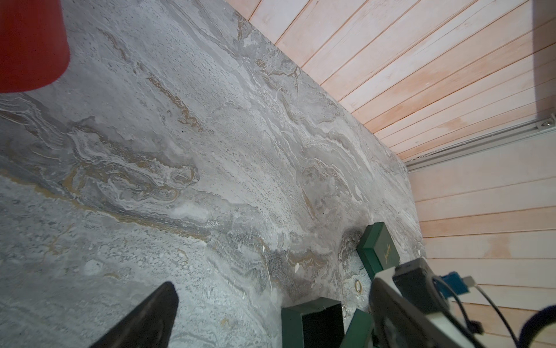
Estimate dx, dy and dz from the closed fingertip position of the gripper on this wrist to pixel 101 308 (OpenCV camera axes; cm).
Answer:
(-12.3, 3.7, 4.4)

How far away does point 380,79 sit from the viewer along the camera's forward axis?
1.487ft

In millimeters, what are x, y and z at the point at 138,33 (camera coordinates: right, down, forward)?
(-144, -145, 208)

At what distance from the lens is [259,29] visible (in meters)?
0.363

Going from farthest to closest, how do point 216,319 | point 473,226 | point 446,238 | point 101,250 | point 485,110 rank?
point 446,238 > point 473,226 > point 485,110 > point 216,319 > point 101,250

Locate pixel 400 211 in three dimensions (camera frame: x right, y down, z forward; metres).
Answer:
(0.379, 0.092, 0.577)

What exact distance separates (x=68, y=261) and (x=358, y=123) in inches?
23.14

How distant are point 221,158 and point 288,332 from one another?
0.662ft

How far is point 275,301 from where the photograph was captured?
0.758 feet

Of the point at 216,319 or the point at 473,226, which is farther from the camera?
the point at 473,226

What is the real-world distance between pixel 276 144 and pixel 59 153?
22.9cm

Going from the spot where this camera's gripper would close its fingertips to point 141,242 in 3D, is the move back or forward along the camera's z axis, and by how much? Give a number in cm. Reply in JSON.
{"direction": "forward", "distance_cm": 6.9}

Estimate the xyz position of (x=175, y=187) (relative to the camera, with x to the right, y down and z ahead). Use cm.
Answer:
(-9.6, 0.9, 19.2)

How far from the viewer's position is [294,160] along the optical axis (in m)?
0.321

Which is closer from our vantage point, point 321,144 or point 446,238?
point 321,144

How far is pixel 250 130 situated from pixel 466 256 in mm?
775

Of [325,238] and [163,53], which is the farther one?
[325,238]

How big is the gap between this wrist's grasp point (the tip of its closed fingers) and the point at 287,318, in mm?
165

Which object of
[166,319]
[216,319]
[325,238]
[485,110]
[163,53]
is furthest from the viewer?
[485,110]

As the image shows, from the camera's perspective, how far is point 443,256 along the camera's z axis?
2.116 feet

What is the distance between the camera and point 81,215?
145 mm

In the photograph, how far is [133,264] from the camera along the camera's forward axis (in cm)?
15.7

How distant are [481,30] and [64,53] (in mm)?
619

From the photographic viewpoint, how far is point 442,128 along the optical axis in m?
0.591

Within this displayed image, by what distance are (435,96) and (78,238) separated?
0.700 meters

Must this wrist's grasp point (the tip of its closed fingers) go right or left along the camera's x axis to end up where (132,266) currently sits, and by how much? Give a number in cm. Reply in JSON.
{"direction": "left", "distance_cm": 11.3}

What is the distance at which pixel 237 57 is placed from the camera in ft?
0.970
